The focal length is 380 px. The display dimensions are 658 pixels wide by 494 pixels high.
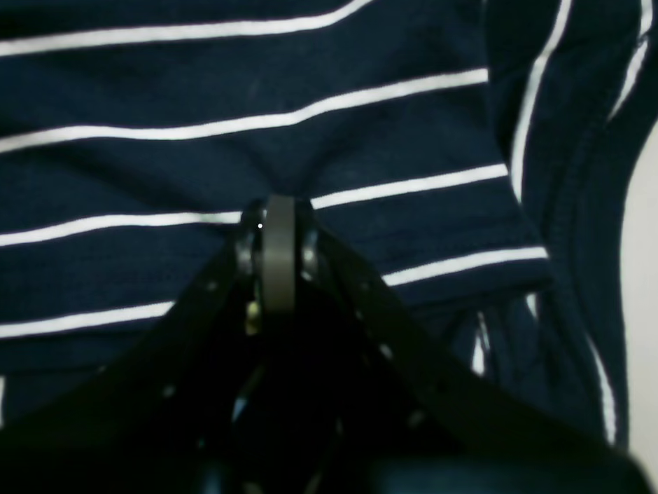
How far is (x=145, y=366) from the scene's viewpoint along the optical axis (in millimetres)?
59

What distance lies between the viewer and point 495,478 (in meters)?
0.037

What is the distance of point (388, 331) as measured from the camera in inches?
2.75

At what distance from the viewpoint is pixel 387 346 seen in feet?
0.217

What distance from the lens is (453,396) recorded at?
0.056 m
